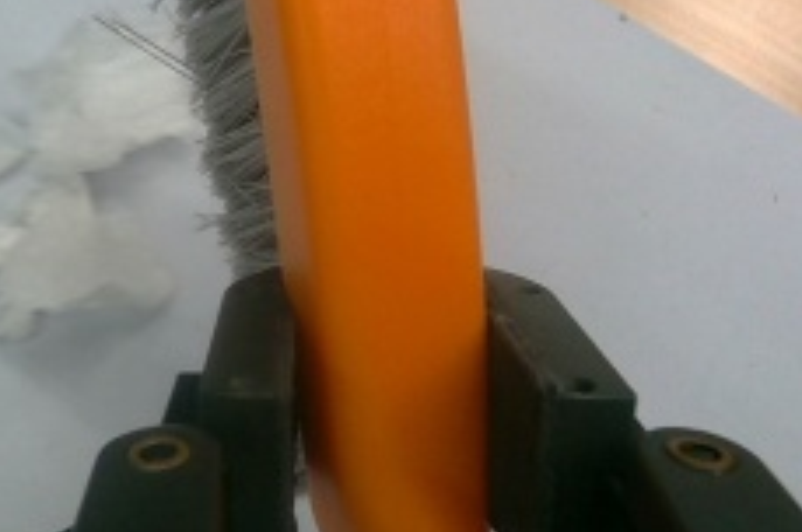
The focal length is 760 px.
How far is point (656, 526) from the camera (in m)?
0.07
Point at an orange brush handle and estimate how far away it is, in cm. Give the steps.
Pixel: (379, 201)
Opposite edges: (291, 303), (482, 277)
Size in pixels = sqrt((482 - 291)^2 + (303 - 277)^2) = 193 px
Actual size ≈ 2.3 cm
Distance = focal length * actual size / size in pixels = 760 * 2.3 / 193 = 9.1 cm
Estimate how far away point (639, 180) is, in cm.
24.8
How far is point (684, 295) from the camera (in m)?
0.23
